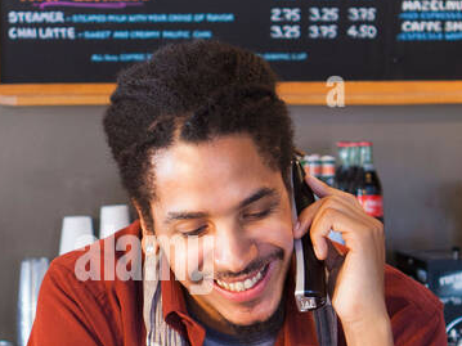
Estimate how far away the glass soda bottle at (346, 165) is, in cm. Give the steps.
Edges: (350, 141), (346, 193)
Physical size ≈ 11.3 cm
Apparent size = sqrt((350 - 346)^2 + (193 - 141)^2) = 52 px
Focal length ≈ 1420 px
Distance from the camera = focal length * physical size / apparent size = 1420 * 11.3 / 52 = 308.6 cm
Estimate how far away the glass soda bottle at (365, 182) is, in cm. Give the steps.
Edges: (365, 141), (371, 216)
Physical size ≈ 16.4 cm
Apparent size = sqrt((371 - 365)^2 + (216 - 141)^2) = 75 px
Distance from the camera = focal length * physical size / apparent size = 1420 * 16.4 / 75 = 310.5 cm
